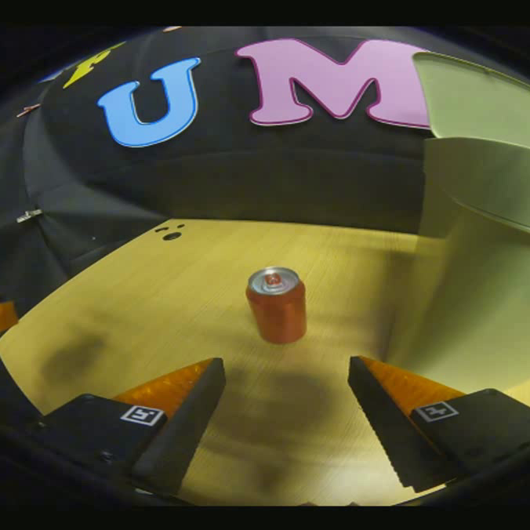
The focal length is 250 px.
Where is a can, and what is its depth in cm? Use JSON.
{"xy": [277, 291], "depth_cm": 27.6}
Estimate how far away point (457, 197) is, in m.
0.10
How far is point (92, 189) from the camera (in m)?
0.69
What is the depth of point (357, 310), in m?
0.39
